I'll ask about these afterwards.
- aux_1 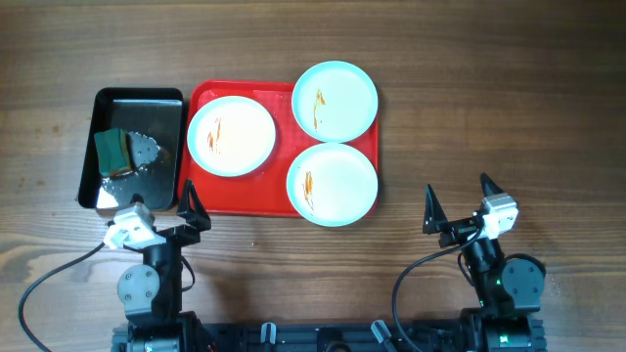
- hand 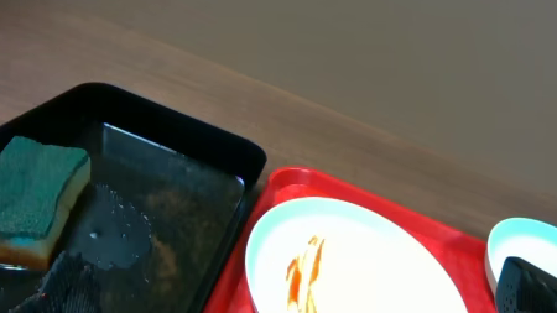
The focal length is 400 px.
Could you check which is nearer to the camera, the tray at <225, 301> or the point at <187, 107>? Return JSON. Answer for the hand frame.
{"estimate": "tray at <225, 301>"}
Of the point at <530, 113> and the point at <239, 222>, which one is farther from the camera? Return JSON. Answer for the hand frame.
{"estimate": "point at <530, 113>"}
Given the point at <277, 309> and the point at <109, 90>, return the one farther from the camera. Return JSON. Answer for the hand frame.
{"estimate": "point at <109, 90>"}
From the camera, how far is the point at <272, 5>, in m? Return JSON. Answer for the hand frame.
{"estimate_m": 0.563}
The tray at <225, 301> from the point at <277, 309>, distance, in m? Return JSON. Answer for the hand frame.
{"estimate_m": 0.037}
